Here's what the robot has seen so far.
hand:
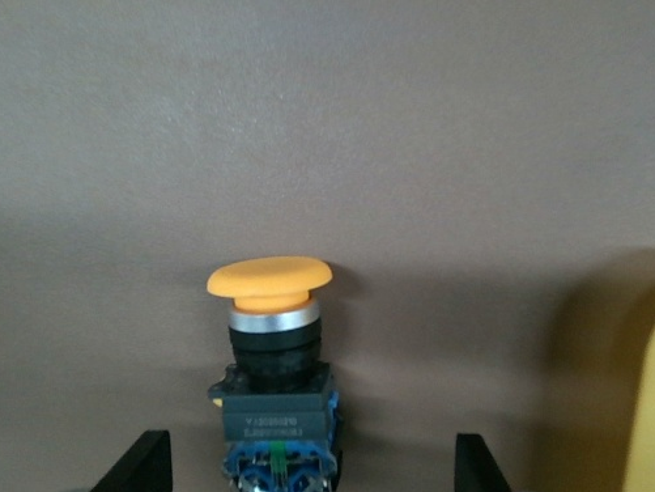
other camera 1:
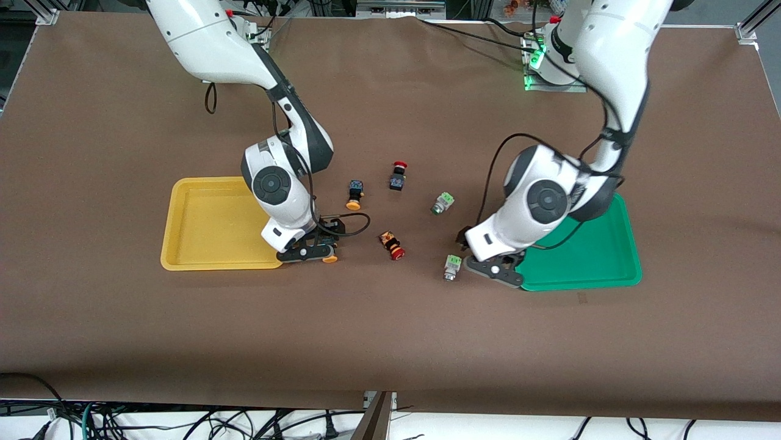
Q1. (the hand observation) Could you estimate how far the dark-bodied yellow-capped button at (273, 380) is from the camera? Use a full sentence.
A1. Seen from the camera, the dark-bodied yellow-capped button at (273, 380) lies at a depth of 15.5 centimeters.

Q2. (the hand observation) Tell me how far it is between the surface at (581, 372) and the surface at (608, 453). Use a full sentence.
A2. The Euclidean distance from the surface at (581, 372) to the surface at (608, 453) measures 3.2 centimeters.

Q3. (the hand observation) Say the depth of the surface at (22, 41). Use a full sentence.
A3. The surface at (22, 41) lies at roughly 18.5 centimeters from the camera.

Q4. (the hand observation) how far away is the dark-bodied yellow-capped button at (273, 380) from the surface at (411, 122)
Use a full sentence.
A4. Measured in 3D, the distance from the surface at (411, 122) to the dark-bodied yellow-capped button at (273, 380) is 9.6 centimeters.

